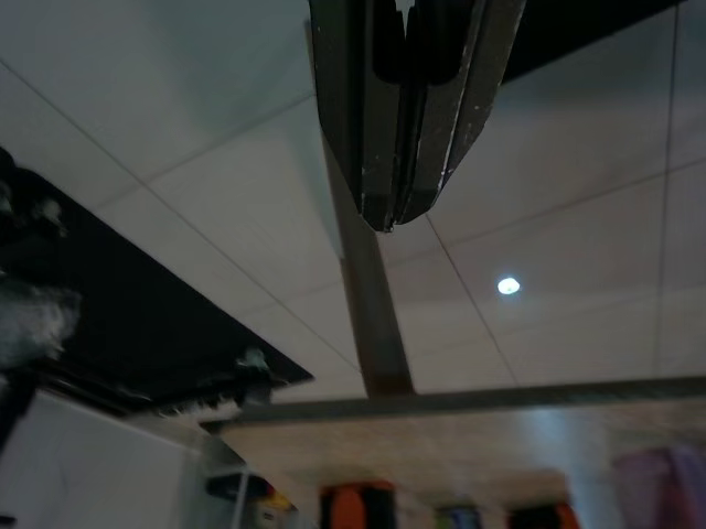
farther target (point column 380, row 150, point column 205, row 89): Point column 205, row 89
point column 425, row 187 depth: 8.9 centimeters
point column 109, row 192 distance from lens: 101.0 centimeters
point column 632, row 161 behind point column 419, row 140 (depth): 91.6 centimeters
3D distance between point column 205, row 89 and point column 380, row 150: 86.8 centimeters
